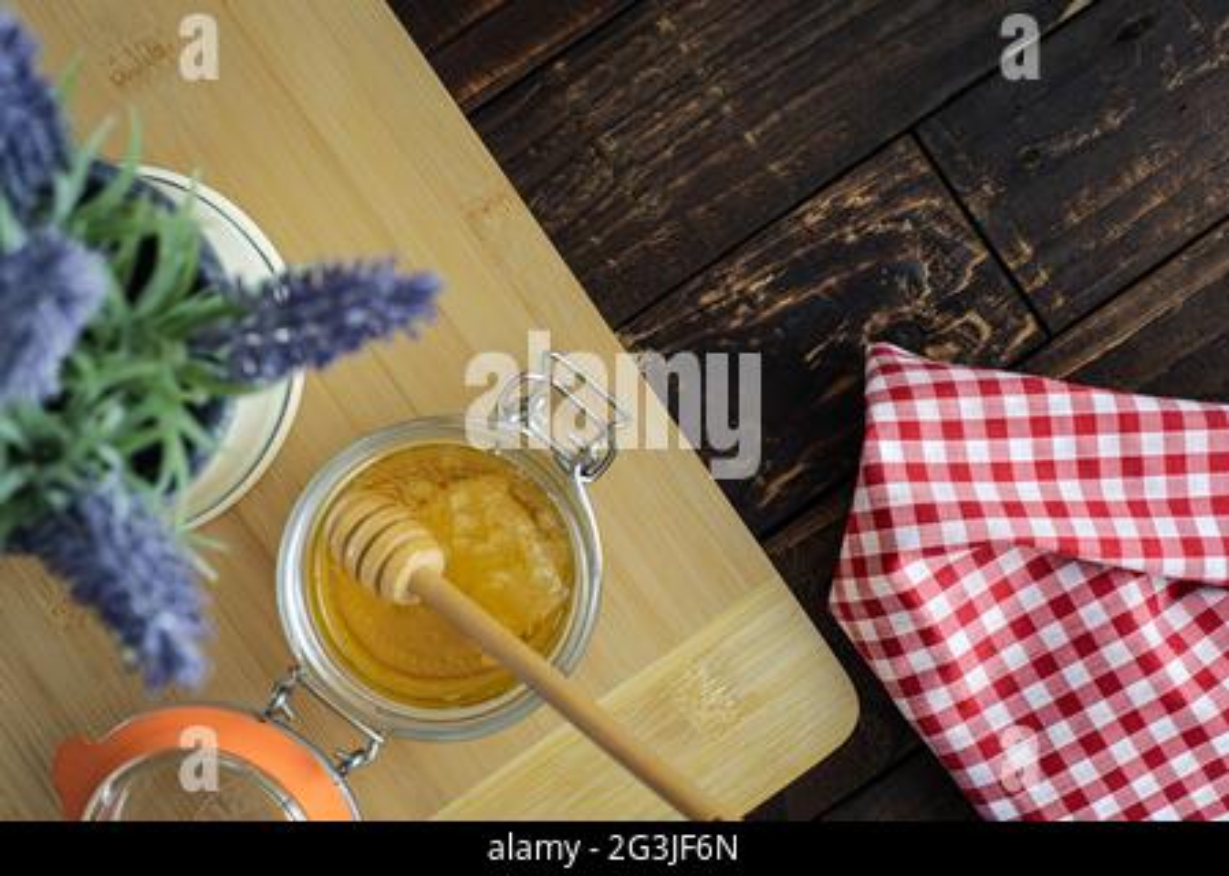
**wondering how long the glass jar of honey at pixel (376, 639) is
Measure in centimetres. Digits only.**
19.5

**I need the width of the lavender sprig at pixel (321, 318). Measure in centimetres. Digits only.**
2.2

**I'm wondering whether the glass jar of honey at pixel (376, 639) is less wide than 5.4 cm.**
No

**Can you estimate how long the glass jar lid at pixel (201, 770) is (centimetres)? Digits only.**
8.3

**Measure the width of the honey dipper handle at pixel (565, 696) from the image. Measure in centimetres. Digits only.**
0.8

